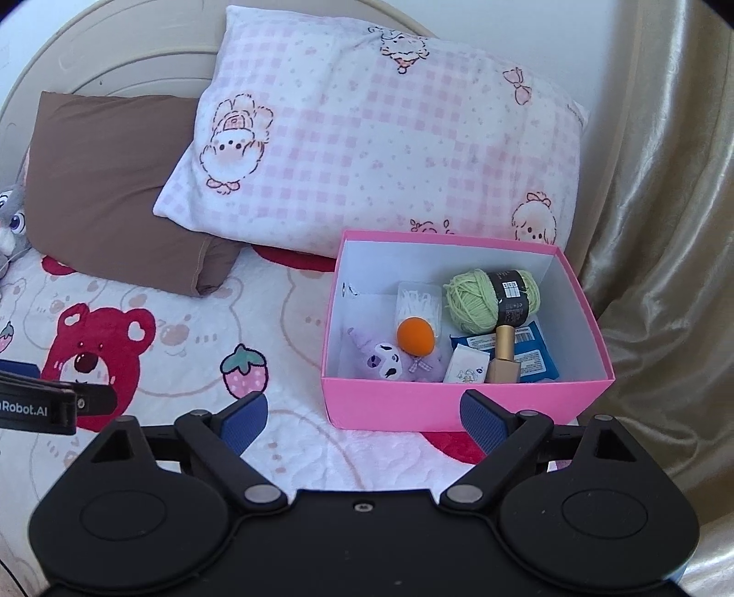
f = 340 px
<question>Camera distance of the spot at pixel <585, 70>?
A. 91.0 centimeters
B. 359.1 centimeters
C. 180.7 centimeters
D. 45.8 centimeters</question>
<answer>D. 45.8 centimeters</answer>
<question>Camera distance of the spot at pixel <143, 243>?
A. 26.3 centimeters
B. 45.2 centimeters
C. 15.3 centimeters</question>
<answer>B. 45.2 centimeters</answer>
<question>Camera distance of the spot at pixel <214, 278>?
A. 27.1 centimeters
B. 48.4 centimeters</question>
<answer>B. 48.4 centimeters</answer>
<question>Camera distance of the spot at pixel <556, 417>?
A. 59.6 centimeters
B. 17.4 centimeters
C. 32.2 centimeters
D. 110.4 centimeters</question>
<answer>C. 32.2 centimeters</answer>
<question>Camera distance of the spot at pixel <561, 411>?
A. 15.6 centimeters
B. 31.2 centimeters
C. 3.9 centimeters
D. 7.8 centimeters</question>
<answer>B. 31.2 centimeters</answer>
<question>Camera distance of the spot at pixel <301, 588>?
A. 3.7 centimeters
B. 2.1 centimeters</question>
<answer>A. 3.7 centimeters</answer>
